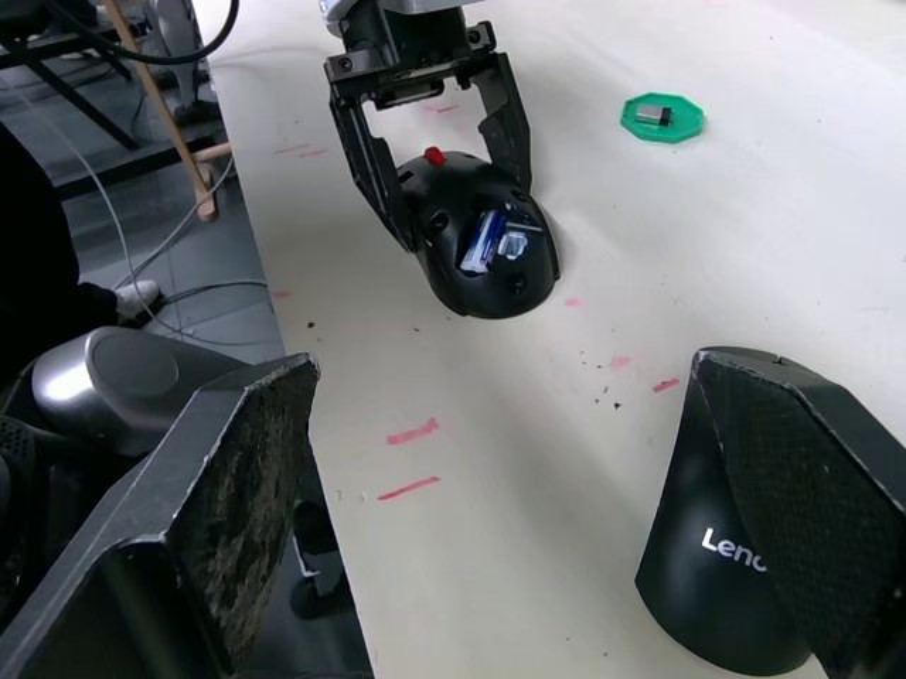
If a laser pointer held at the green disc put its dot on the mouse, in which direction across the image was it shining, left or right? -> left
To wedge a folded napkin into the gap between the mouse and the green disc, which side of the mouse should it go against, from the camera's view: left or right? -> right
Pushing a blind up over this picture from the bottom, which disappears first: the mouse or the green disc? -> the mouse
